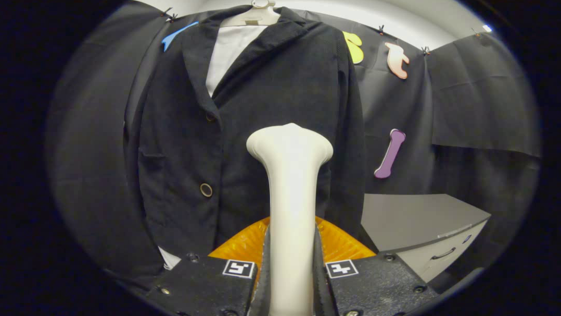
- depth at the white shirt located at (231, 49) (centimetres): 22.8
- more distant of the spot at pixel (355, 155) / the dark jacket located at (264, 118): spot at pixel (355, 155)
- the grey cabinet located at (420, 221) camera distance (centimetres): 25.2
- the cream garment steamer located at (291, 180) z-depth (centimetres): 12.6
